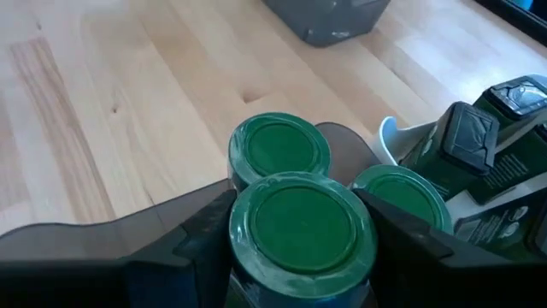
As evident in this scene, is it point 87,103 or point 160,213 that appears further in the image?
point 87,103

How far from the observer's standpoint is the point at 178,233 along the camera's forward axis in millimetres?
68

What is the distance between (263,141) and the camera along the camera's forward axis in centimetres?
11.3

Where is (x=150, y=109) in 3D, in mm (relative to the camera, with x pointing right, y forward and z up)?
(-111, 252, 40)

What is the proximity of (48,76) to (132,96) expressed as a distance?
0.258 ft

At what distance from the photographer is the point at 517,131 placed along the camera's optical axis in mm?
205

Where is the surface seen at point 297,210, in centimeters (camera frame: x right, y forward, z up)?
(0.7, 8.4, -1.7)

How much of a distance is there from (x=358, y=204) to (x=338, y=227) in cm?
1.1

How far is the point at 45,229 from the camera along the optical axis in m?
0.19

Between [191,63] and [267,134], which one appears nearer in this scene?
[267,134]

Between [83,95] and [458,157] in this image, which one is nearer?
[458,157]

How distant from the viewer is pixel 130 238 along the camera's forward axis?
195 mm

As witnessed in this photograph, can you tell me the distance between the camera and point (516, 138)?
0.675 ft

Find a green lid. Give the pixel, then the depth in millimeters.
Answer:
(301, 224), 82 millimeters

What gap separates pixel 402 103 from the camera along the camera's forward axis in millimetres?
304

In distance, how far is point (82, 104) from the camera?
0.24 m

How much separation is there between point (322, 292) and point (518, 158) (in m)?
0.22

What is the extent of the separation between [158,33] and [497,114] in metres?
0.33
